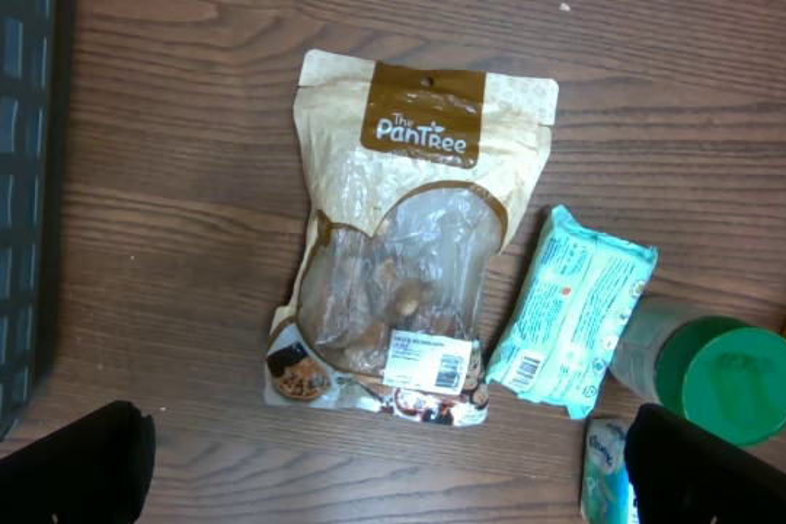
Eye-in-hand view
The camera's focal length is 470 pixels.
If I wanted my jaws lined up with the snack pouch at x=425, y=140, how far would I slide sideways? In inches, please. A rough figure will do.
right: 1 in
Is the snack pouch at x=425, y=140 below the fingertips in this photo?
no
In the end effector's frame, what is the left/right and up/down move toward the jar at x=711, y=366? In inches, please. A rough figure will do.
right: 7 in, down: 3 in
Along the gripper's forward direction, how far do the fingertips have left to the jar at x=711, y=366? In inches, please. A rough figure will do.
5 in
